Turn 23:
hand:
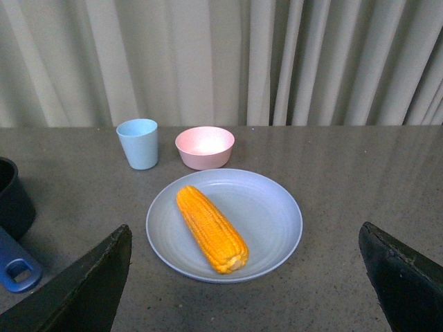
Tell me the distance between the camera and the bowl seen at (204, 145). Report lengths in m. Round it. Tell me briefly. It's about 0.61 m away.
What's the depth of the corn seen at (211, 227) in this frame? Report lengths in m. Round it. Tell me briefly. Roughly 0.36 m.
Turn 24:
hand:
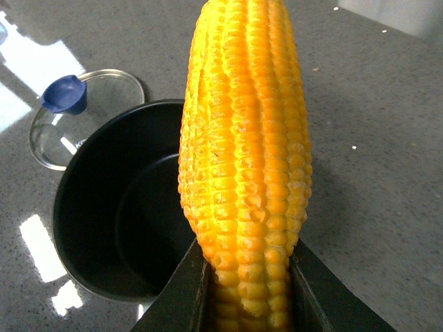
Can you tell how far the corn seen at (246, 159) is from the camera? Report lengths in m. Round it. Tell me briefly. About 0.08 m from the camera.
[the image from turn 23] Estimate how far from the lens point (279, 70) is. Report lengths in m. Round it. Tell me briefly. The camera is 0.65 m from point (279, 70).
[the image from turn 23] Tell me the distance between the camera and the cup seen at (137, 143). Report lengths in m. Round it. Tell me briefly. Maybe 0.51 m.
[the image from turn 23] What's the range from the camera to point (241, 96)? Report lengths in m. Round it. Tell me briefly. Close to 0.70 m.
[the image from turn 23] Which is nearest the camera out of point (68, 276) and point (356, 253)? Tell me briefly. point (68, 276)
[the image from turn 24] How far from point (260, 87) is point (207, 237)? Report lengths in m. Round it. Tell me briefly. Around 0.05 m.
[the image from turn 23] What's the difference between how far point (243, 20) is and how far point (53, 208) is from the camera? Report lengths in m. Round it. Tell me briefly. 0.14 m, approximately.
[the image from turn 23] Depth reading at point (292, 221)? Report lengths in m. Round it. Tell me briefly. About 0.40 m from the camera.
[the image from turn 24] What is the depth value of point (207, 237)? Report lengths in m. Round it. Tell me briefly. Roughly 0.08 m from the viewpoint.
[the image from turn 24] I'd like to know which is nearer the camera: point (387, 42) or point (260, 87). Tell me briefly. Should be point (260, 87).
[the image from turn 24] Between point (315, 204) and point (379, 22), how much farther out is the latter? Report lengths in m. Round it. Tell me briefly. It's 0.12 m deeper.
